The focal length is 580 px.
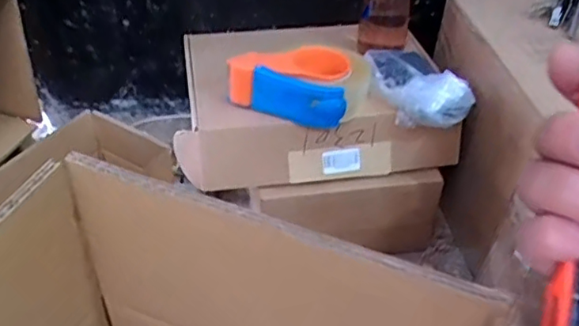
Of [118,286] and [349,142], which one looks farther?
[349,142]

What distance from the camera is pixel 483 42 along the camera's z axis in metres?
0.78

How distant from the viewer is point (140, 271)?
0.30 metres

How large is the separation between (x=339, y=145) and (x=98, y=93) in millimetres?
446

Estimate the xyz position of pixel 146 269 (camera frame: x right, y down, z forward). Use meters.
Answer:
(-0.072, 0.053, 0.294)

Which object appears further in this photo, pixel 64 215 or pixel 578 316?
pixel 64 215

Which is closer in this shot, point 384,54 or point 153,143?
point 153,143

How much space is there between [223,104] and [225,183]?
0.10 m

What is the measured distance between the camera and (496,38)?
0.77m

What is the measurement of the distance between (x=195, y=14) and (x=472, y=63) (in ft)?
1.40

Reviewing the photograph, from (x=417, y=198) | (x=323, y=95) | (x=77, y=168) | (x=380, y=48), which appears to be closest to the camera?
(x=77, y=168)

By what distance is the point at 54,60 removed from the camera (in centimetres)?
92.3

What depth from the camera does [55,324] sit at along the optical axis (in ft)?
0.94

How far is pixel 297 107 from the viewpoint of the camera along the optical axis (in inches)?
28.79

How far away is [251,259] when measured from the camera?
0.835 ft

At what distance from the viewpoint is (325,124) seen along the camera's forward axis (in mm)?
752

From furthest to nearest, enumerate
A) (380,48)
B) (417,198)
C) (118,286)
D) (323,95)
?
(380,48) → (417,198) → (323,95) → (118,286)

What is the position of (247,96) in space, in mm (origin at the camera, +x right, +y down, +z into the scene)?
(-54, -85, 756)

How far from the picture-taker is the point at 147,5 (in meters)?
0.89

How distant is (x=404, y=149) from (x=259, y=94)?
212 mm

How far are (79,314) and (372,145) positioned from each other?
1.787 ft

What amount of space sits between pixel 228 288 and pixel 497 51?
595mm

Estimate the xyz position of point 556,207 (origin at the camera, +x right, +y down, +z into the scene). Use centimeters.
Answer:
(10.3, 1.7, 22.6)
